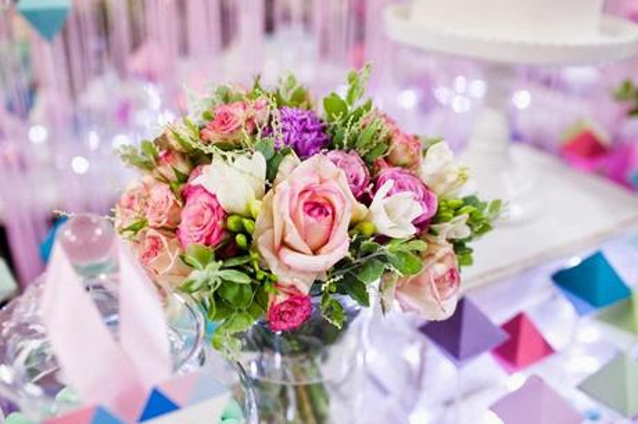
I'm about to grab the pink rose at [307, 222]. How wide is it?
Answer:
roughly 6.2 centimetres
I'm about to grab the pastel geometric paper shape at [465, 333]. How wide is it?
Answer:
roughly 7.3 centimetres
